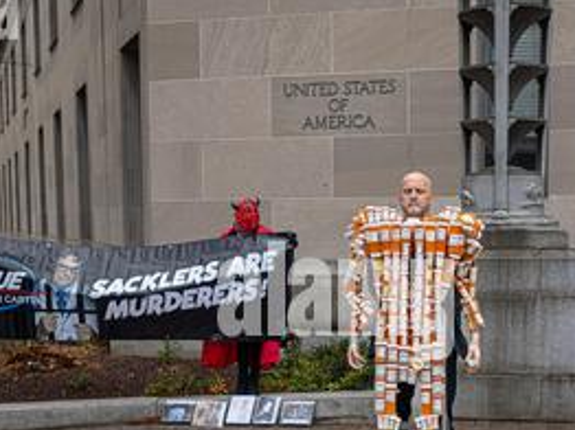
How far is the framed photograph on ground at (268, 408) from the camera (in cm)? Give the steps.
Edge pixels: (266, 395), (266, 425)
True size ≈ 25.4 cm
Apparent size = 425 − 395 = 30 px
Focal length ≈ 940 px
Distance = focal length × true size / apparent size = 940 × 25.4 / 30 = 795.9 cm
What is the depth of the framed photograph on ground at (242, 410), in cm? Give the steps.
Edge pixels: (227, 410), (254, 410)
True size ≈ 22.9 cm
Apparent size = 254 − 227 = 27 px
Distance = focal length × true size / apparent size = 940 × 22.9 / 27 = 797.3 cm
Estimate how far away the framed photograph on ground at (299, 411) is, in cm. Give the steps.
Edge pixels: (279, 413), (316, 413)
True size ≈ 30.9 cm
Apparent size = 316 − 279 = 37 px
Distance = focal length × true size / apparent size = 940 × 30.9 / 37 = 785.0 cm
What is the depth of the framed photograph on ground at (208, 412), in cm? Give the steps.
Edge pixels: (192, 415), (225, 415)
True size ≈ 28.4 cm
Apparent size = 225 − 192 = 33 px
Distance = focal length × true size / apparent size = 940 × 28.4 / 33 = 809.0 cm
